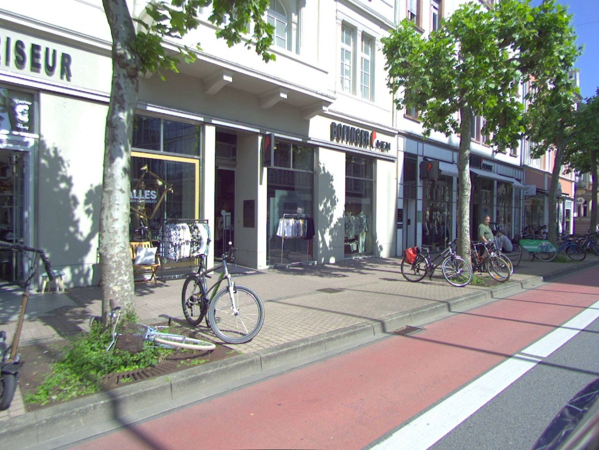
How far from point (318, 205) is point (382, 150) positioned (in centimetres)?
435

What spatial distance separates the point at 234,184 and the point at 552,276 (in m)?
9.75

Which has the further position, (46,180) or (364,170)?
(364,170)

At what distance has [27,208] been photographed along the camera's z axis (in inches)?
282

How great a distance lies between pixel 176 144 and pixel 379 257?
8410 mm

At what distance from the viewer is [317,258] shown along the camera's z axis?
12.6m

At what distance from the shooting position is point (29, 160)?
6995 millimetres

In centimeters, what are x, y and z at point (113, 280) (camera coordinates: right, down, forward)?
(-409, 118, 798)

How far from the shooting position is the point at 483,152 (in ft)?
73.4

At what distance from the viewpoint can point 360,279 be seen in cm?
948

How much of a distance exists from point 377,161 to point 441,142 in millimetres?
5398

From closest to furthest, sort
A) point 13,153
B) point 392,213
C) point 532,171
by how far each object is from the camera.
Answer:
point 13,153 < point 392,213 < point 532,171

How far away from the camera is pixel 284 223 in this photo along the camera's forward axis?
35.9 ft

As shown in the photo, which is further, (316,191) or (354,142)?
(354,142)

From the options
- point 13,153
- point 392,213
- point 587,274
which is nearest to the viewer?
point 13,153

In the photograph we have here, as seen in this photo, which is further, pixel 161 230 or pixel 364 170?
pixel 364 170

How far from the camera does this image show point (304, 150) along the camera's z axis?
42.3 feet

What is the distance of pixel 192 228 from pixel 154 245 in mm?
1191

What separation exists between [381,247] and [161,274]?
9.20 metres

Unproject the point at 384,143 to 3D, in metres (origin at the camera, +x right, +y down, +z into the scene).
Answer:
(3.38, -3.13, 14.98)

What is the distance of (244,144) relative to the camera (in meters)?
11.3

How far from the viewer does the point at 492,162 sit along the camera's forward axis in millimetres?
22834

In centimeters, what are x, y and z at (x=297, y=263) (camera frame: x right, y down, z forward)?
(-9, 119, 1187)
